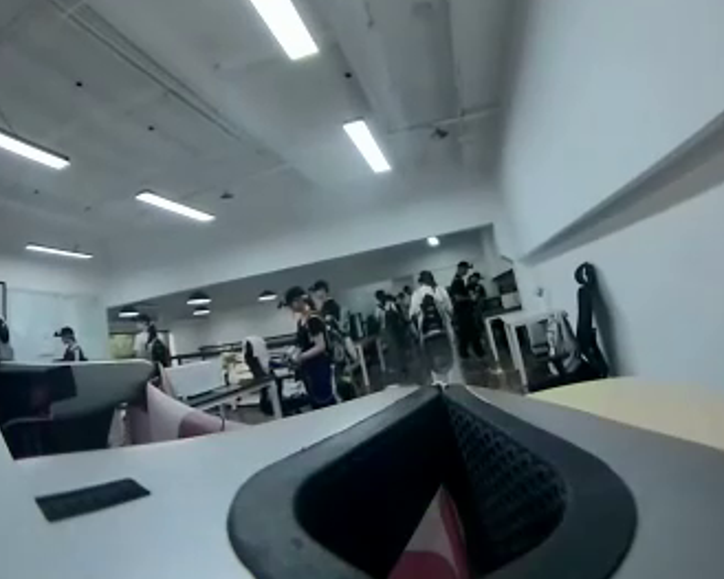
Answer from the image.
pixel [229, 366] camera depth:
353 cm
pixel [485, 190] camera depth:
455 cm
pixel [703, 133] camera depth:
59 cm
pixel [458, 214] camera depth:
468 cm
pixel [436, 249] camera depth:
529 cm
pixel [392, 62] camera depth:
264 cm
